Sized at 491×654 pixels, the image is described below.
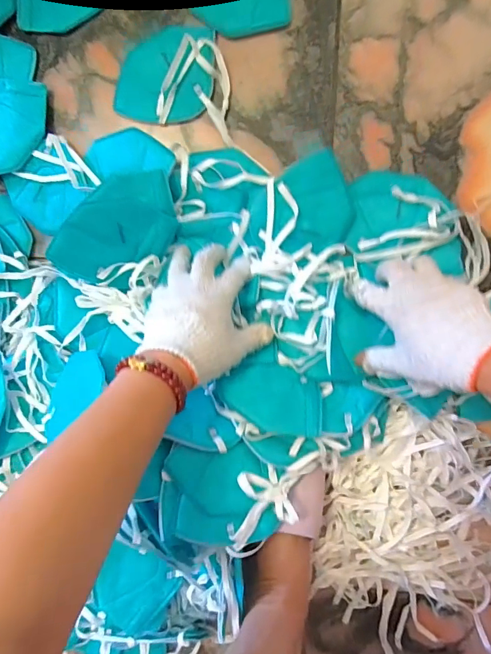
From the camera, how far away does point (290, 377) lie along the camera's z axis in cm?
43.5

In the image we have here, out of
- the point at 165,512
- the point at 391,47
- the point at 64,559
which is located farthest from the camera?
the point at 391,47

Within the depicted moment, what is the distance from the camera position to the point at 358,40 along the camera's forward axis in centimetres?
44.9

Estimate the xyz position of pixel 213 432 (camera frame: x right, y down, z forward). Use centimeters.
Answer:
(-3.3, 10.8, 40.9)

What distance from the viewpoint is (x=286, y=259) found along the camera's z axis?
44.2 centimetres

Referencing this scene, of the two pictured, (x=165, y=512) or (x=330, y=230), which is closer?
(x=165, y=512)

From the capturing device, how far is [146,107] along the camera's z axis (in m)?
0.477

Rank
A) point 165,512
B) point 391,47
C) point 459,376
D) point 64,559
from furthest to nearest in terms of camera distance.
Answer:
point 391,47 > point 165,512 > point 459,376 > point 64,559

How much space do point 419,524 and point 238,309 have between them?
0.323 meters

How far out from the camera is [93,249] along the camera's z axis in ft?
1.464

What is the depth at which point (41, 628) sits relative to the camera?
0.208 metres

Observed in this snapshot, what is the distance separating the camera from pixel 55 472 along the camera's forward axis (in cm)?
25.0

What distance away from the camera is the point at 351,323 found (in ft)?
1.457

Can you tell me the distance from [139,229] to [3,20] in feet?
1.019

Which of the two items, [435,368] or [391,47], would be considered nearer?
[435,368]

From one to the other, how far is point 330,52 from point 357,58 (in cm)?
3.1

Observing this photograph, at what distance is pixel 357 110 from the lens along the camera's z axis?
45.7 cm

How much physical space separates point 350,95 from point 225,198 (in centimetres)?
18.4

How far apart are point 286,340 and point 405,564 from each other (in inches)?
11.82

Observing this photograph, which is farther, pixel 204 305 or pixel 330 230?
pixel 330 230

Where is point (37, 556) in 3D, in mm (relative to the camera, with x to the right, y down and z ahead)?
(-117, 129, 225)

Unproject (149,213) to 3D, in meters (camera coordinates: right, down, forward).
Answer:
(-0.107, -0.127, 0.447)

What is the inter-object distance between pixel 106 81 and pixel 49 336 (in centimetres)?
31.5
